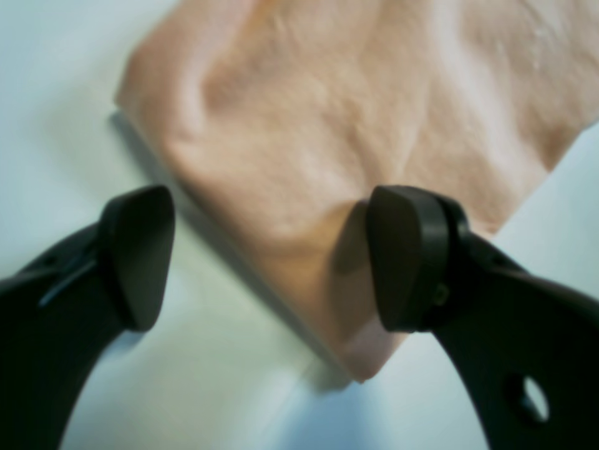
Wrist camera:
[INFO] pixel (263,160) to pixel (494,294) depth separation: 5 cm
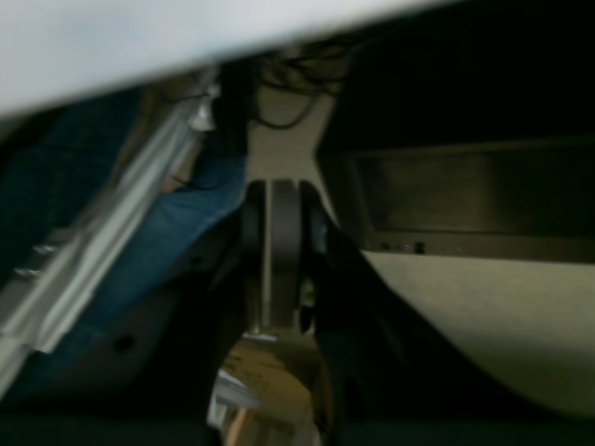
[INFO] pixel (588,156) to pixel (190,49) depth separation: 26 cm
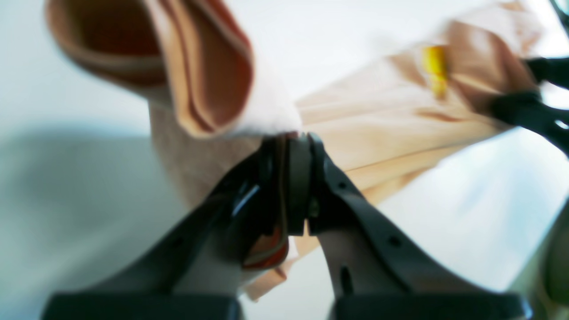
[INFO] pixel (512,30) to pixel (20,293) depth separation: 18 cm
